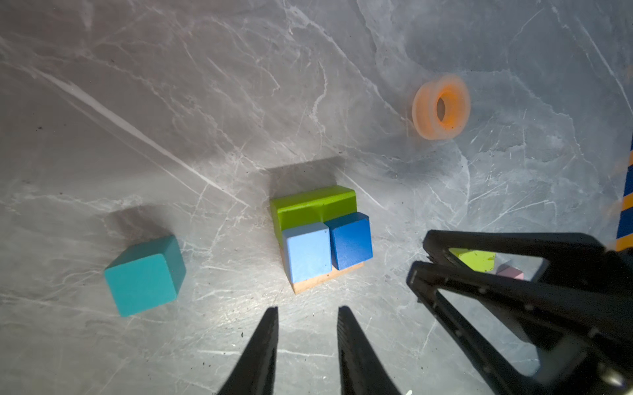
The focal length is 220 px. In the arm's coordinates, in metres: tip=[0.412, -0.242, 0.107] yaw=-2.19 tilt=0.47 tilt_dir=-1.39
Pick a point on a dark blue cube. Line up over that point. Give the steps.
Dark blue cube: pixel (351, 239)
Spot straight below the gripper: (268, 244)
Error right in the image ≈ 0.050 m
Error up in the image ≈ 0.013 m
Image right, in the arm's axes = (cos(yaw), sin(yaw)) = (cos(-2.19), sin(-2.19)) = (-0.580, -0.814)
Image up, in the arm's axes = (-sin(yaw), cos(yaw)) = (0.814, -0.580)
Move = error right × image right + error up × image up = 0.050 × (-0.580, -0.814) + 0.013 × (0.814, -0.580) = (-0.018, -0.048) m
New position = tip + move = (0.412, -0.242) + (-0.018, -0.048) = (0.394, -0.290) m
Length of the move = √((-0.018)² + (-0.048)²) = 0.051 m
Lined up already (within 0.02 m)? 0.051 ≥ 0.02, so no
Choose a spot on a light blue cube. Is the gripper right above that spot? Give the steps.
Light blue cube: pixel (307, 251)
Spot straight below the gripper: (268, 244)
Error right in the image ≈ 0.017 m
Error up in the image ≈ 0.009 m (measured in the arm's xy plane; from this camera angle, the point appears below the landing spot)
Image right, in the arm's axes = (cos(yaw), sin(yaw)) = (cos(-2.19), sin(-2.19)) = (-0.580, -0.814)
Image up, in the arm's axes = (-sin(yaw), cos(yaw)) = (0.814, -0.580)
Move = error right × image right + error up × image up = 0.017 × (-0.580, -0.814) + 0.009 × (0.814, -0.580) = (-0.003, -0.019) m
New position = tip + move = (0.412, -0.242) + (-0.003, -0.019) = (0.409, -0.261) m
Length of the move = √((-0.003)² + (-0.019)²) = 0.019 m
Lined up (within 0.02 m)? 0.019 < 0.02, so yes
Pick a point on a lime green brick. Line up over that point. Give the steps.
Lime green brick: pixel (312, 205)
Spot straight below the gripper: (268, 244)
Error right in the image ≈ 0.026 m
Error up in the image ≈ 0.034 m
Image right, in the arm's axes = (cos(yaw), sin(yaw)) = (cos(-2.19), sin(-2.19)) = (-0.580, -0.814)
Image up, in the arm's axes = (-sin(yaw), cos(yaw)) = (0.814, -0.580)
Move = error right × image right + error up × image up = 0.026 × (-0.580, -0.814) + 0.034 × (0.814, -0.580) = (0.013, -0.041) m
New position = tip + move = (0.412, -0.242) + (0.013, -0.041) = (0.425, -0.283) m
Length of the move = √(0.013² + (-0.041)²) = 0.043 m
Lined up already (within 0.02 m)? 0.043 ≥ 0.02, so no
